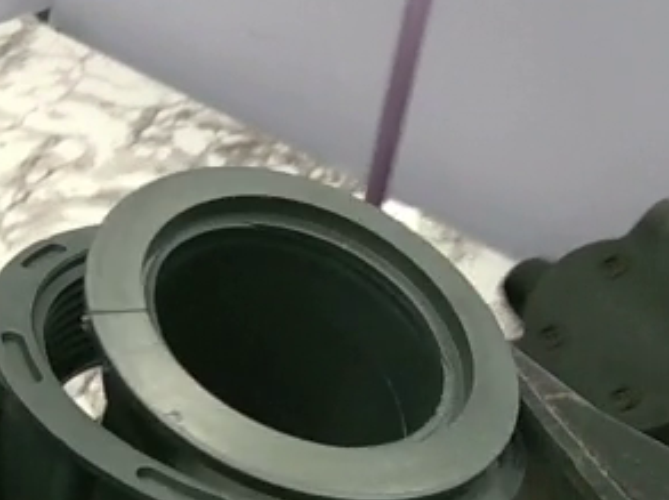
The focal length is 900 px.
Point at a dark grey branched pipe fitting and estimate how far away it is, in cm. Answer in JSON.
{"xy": [295, 462], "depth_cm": 9.0}
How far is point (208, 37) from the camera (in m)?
0.971
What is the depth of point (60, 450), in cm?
9.0
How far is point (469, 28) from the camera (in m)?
0.843
